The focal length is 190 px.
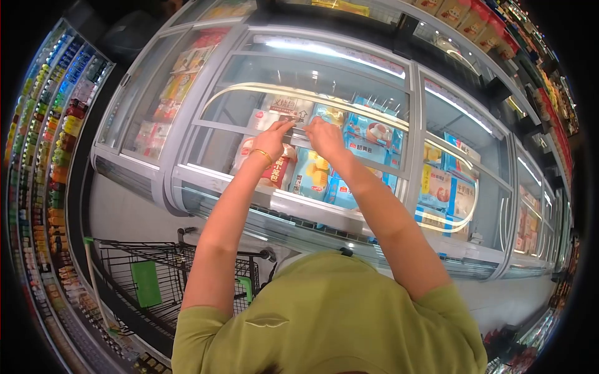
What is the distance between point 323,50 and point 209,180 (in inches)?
25.14

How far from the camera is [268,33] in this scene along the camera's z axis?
59.4 centimetres

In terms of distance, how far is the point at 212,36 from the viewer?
1131mm

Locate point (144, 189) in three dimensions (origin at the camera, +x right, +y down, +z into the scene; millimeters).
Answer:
(-609, -5, 581)

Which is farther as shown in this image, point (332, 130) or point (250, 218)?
point (250, 218)

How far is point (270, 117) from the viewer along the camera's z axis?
790 mm

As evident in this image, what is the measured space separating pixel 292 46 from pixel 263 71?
0.26 metres

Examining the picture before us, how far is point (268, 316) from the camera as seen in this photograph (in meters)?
0.18

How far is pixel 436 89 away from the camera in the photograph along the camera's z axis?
566 mm

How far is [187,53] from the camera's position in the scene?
3.372ft

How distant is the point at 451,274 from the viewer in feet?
1.94

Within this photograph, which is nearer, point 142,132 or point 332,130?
point 332,130

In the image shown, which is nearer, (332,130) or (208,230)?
(208,230)

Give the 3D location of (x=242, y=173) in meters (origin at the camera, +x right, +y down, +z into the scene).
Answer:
(-0.107, -0.034, 0.366)

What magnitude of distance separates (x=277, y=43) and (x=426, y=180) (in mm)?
932

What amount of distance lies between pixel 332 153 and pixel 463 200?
0.96m

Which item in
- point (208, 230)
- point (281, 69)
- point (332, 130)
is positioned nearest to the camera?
point (208, 230)

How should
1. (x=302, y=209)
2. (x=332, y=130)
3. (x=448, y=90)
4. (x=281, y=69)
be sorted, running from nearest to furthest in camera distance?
1. (x=332, y=130)
2. (x=302, y=209)
3. (x=448, y=90)
4. (x=281, y=69)

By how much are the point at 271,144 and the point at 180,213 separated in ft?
1.61

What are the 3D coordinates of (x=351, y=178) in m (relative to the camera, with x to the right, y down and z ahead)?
(0.101, -0.024, 0.348)

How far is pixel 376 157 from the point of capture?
31.45 inches

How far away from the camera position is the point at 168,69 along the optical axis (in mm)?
1029

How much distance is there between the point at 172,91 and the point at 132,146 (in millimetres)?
490
